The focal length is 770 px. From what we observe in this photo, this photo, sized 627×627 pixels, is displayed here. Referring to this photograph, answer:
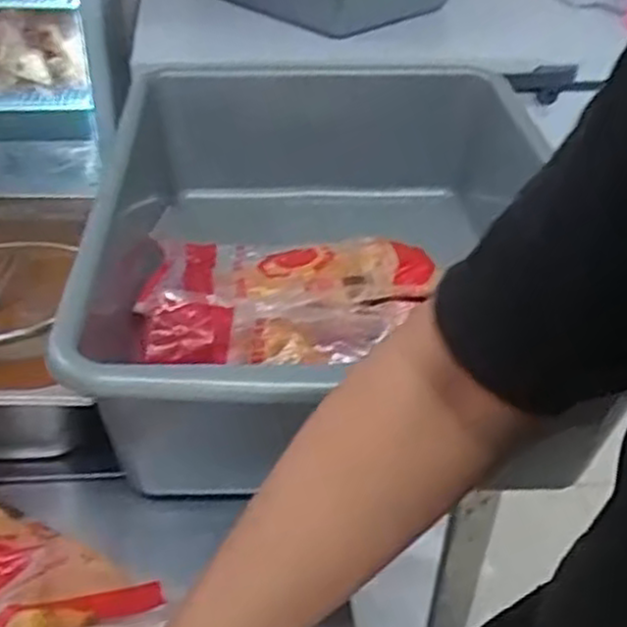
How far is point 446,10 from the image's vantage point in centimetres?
181.8

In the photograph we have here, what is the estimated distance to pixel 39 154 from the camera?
1.11 metres

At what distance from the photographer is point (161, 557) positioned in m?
0.60

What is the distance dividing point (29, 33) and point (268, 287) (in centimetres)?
134.5

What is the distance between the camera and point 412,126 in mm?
1093

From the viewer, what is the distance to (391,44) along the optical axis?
5.747ft

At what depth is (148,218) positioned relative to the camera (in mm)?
1001

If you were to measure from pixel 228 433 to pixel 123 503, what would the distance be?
0.11 metres

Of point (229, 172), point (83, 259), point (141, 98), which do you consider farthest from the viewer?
point (229, 172)

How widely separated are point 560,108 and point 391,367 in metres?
1.40

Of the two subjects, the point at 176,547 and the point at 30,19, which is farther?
the point at 30,19

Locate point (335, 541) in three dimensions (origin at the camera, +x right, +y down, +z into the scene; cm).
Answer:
(1.0, 11.0, 37.8)

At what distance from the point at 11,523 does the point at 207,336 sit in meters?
0.21

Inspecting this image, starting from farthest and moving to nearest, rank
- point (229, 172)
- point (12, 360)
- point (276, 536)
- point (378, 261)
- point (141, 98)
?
point (229, 172)
point (141, 98)
point (378, 261)
point (12, 360)
point (276, 536)

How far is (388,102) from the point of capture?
105.1cm

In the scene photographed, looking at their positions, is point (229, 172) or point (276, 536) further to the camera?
point (229, 172)

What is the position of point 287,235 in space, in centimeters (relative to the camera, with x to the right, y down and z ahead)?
(-3.6, -11.1, 108.4)

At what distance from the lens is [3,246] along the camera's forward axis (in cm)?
81.0

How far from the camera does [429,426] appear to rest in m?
0.37

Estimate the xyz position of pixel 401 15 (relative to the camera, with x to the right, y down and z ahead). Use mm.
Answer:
(197, -668, 1728)

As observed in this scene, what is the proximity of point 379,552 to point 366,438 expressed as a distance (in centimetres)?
5.9

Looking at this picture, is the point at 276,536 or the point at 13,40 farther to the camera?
the point at 13,40

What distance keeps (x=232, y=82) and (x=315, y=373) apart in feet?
1.80
